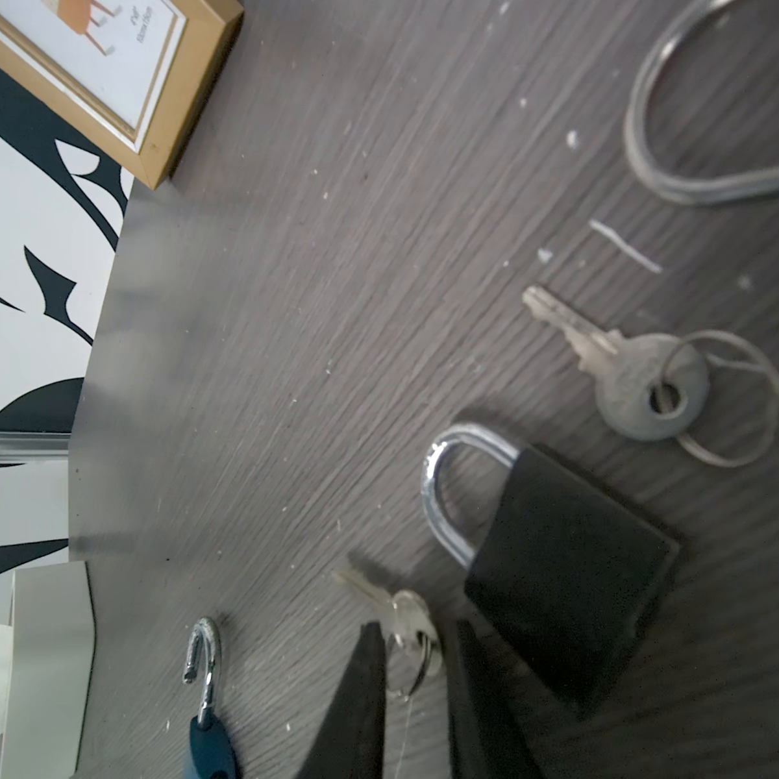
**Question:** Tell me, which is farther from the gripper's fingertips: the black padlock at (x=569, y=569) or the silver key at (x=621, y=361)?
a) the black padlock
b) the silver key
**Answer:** b

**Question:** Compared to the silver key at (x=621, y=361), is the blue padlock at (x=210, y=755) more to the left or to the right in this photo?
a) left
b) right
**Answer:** a

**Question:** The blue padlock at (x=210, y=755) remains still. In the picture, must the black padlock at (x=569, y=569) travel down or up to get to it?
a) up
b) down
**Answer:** b

